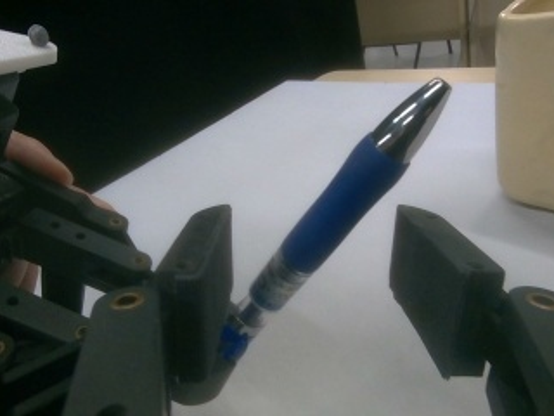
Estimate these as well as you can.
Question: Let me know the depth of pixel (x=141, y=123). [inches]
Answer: 37.7 inches

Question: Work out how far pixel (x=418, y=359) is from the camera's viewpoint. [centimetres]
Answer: 17.3 centimetres

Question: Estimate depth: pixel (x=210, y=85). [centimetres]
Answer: 114.1 centimetres

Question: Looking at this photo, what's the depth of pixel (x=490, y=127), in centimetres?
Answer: 31.6 centimetres

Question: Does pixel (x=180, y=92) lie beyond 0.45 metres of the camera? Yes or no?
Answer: yes

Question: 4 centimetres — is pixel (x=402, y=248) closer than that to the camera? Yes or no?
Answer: no

